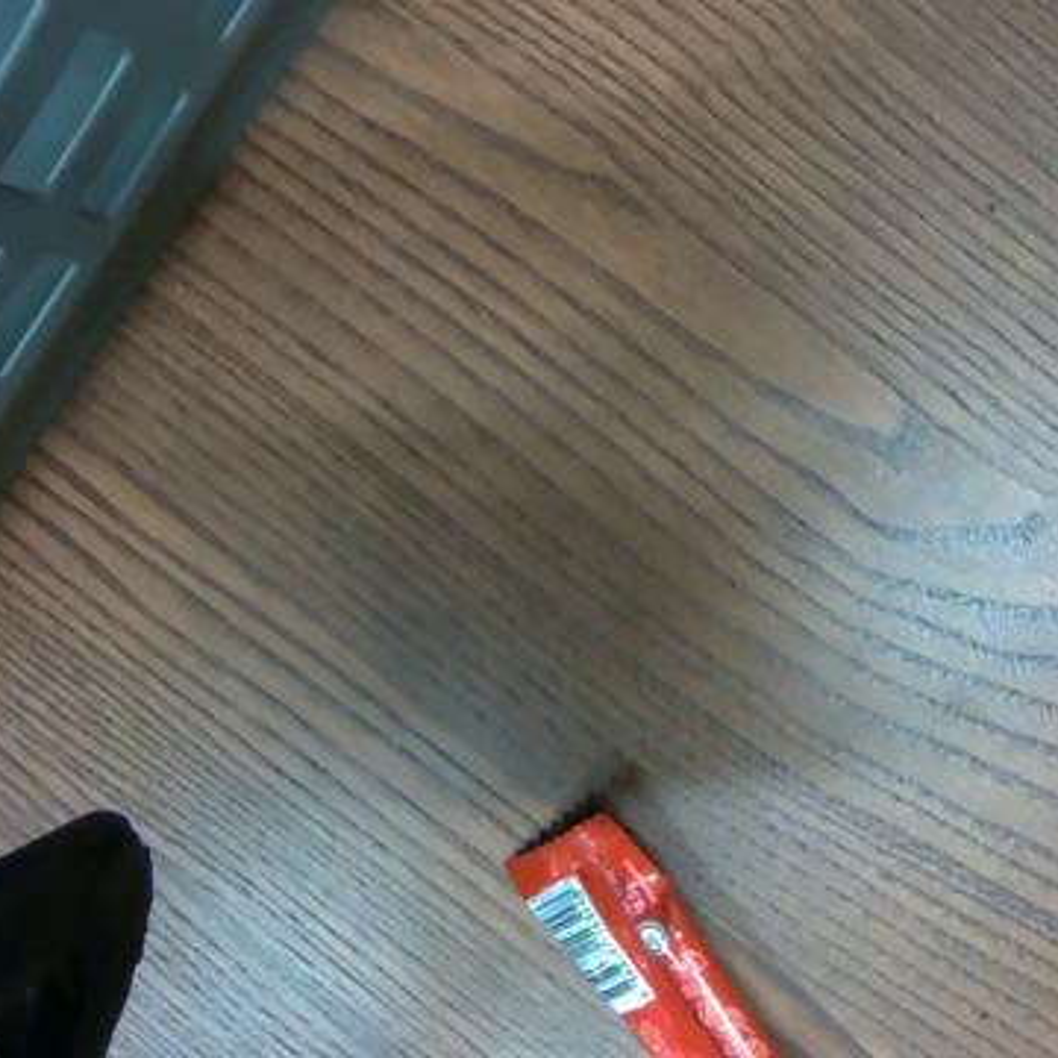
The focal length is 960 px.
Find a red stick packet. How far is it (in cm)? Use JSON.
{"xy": [589, 880], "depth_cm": 21.7}
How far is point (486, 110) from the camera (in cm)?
21.4
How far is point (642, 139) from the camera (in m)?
0.214
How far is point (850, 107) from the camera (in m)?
0.212
